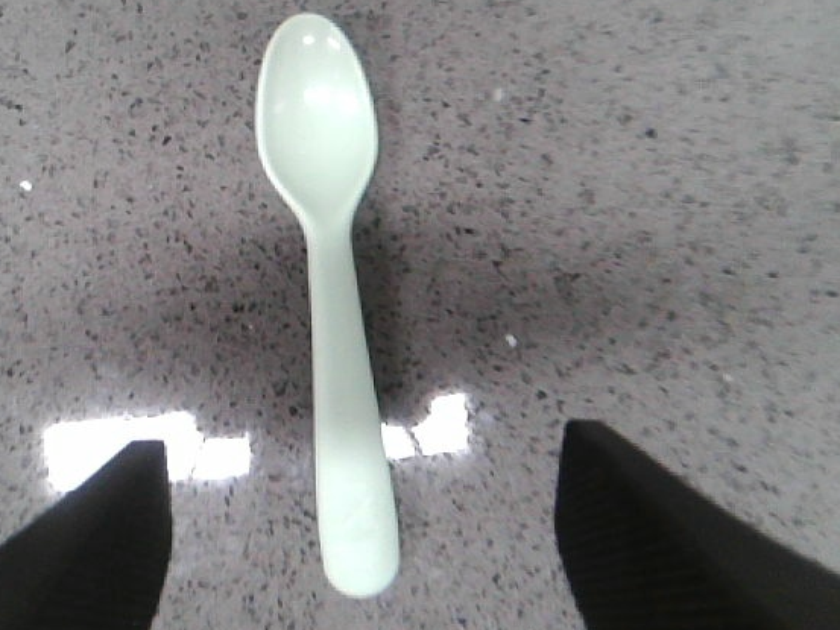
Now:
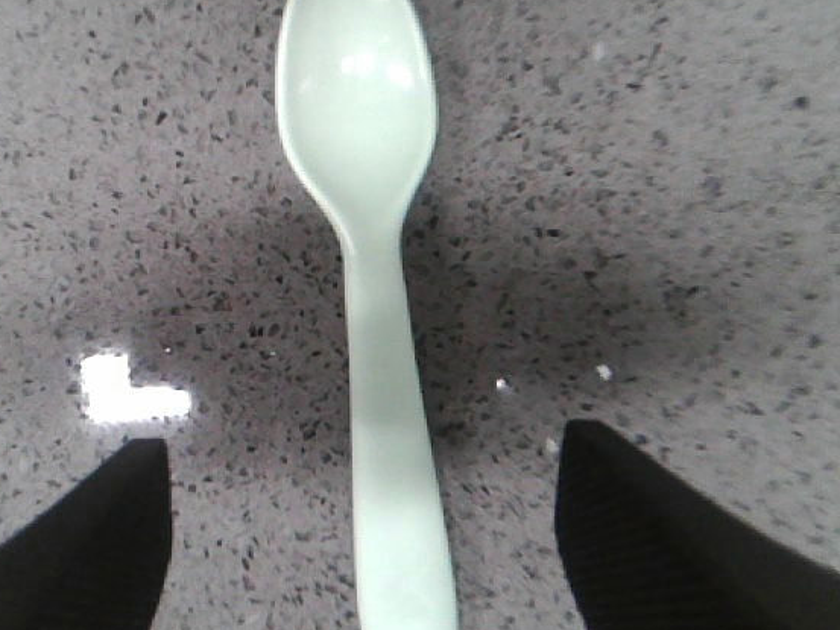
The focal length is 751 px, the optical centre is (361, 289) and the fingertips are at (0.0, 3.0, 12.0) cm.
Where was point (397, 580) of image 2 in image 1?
[349, 509]
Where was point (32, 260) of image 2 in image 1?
[61, 250]
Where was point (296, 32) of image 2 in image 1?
[271, 74]
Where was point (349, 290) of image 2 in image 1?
[311, 272]
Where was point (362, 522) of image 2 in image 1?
[321, 462]
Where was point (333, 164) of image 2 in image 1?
[299, 174]
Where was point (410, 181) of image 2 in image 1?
[357, 187]
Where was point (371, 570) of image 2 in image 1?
[328, 501]
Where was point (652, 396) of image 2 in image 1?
[548, 359]
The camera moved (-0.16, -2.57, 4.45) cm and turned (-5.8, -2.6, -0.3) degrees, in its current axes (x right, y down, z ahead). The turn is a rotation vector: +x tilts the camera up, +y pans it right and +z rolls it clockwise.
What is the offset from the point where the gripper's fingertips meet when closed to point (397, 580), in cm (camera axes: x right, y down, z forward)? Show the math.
In image 1: (349, 509)
Lens distortion: small
With the camera's turn undone = (349, 509) rotated by (5.8, 2.6, 0.3) degrees = (382, 429)
Disparity in y = 429 - 580 = -151 px
Pixels from centre = 429 - 289 = 140 px
Depth = (focal length * move down - pixels from centre * move ahead) / disparity = (751 * (-2.57) - 140 * 4.45) / (-151) = (-1930.07 - 623) / (-151) = -2553.07 / (-151) = 16.9 cm
Right of the camera = (x - centre x) * depth / focal length = (397 - 361) * 16.9 / 751 = 0.8 cm
Down from the camera = (y - centre y) * depth / focal length = (580 - 289) * 16.9 / 751 = 6.5 cm
Offset = (right, down, depth) - fingertips = (0.8, 6.5, 16.9) - (0.0, 3.0, 12.0) = (0.8, 3.5, 4.9) cm
Between the fingers? no
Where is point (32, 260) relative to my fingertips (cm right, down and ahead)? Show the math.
In image 1: (61, 250)
Lens distortion: small
With the camera's turn undone = (61, 250) rotated by (5.8, 2.6, 0.3) degrees = (97, 173)
Disparity in y = 173 - 260 = -87 px
Pixels from centre = 173 - 289 = -116 px
Depth = (focal length * move down - pixels from centre * move ahead) / disparity = (751 * (-2.57) - (-116) * 4.45) / (-87) = (-1930.07 - (-516.2)) / (-87) = -1413.87 / (-87) = 16.3 cm
Right of the camera = (x - centre x) * depth / focal length = (32 - 361) * 16.3 / 751 = -7.1 cm
Down from the camera = (y - centre y) * depth / focal length = (260 - 289) * 16.3 / 751 = -0.6 cm
Offset = (right, down, depth) - fingertips = (-7.1, -0.6, 16.3) - (0.0, 3.0, 12.0) = (-7.1, -3.6, 4.3) cm
Between the fingers? no
